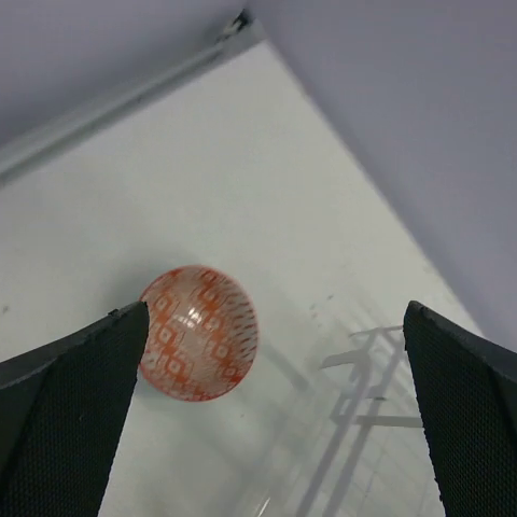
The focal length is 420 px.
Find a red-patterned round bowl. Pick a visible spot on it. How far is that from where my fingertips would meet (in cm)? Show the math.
Where the fingertips would meet: pixel (271, 331), depth: about 14.8 cm
Red-patterned round bowl: pixel (203, 341), depth: about 41.7 cm
Forward = object depth - fingertip depth = 41.7 - 14.8 = 26.9 cm
Right of the fingertips: about -8.3 cm
Down from the fingertips: about 5.5 cm
Straight-line distance = sqrt(forward^2 + right^2 + down^2) = sqrt(26.9^2 + (-8.3)^2 + 5.5^2) = 28.7 cm
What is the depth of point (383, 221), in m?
0.653
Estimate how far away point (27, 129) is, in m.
0.401
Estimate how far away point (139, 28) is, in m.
0.422
